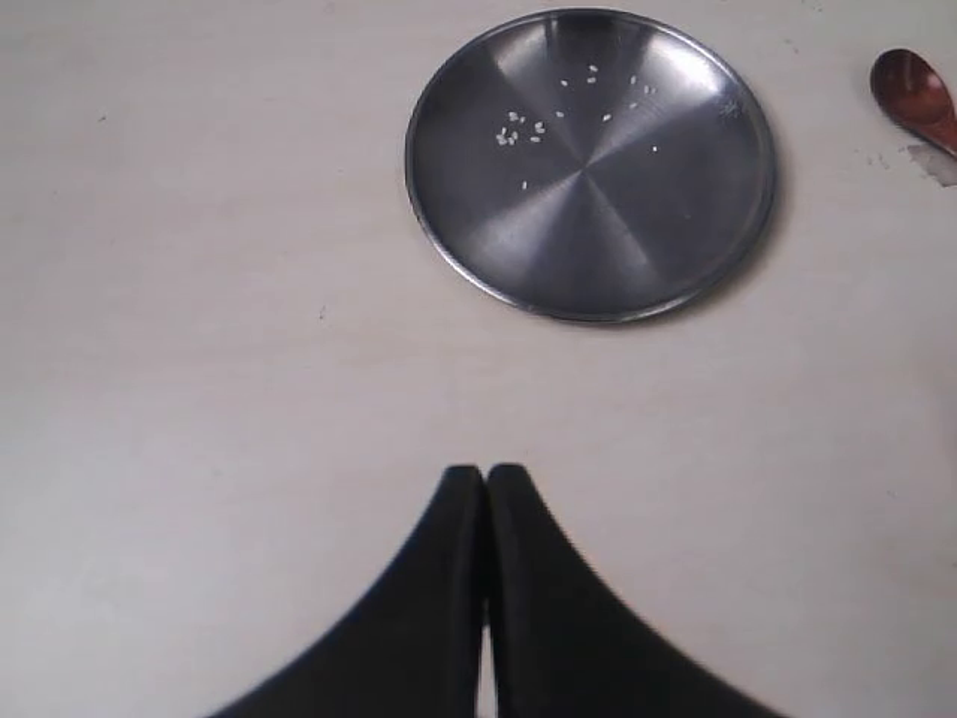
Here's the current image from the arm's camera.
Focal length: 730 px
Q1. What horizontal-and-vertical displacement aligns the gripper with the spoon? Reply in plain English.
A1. Aligning the claw with the spoon in the gripper frame takes 24.9 centimetres to the right and 4.8 centimetres up.

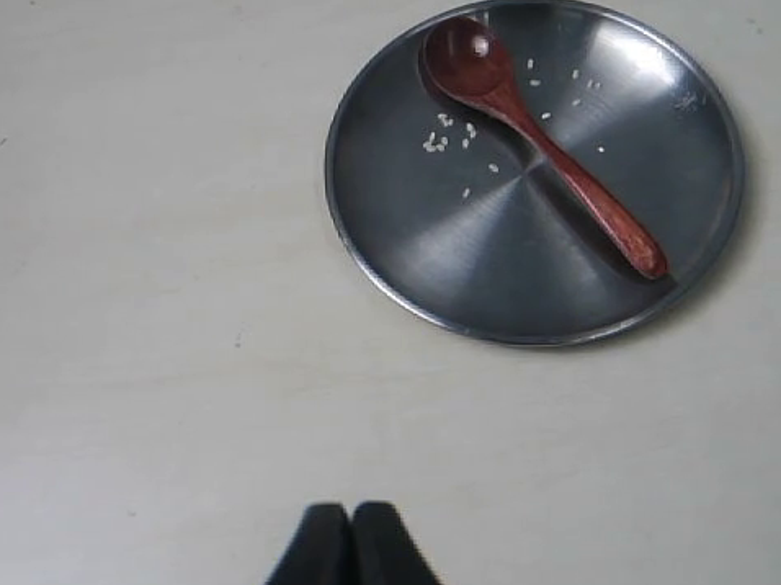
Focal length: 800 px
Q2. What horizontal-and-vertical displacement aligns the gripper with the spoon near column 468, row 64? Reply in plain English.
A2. Aligning the claw with the spoon in the gripper frame takes 6.6 centimetres to the right and 6.4 centimetres up.

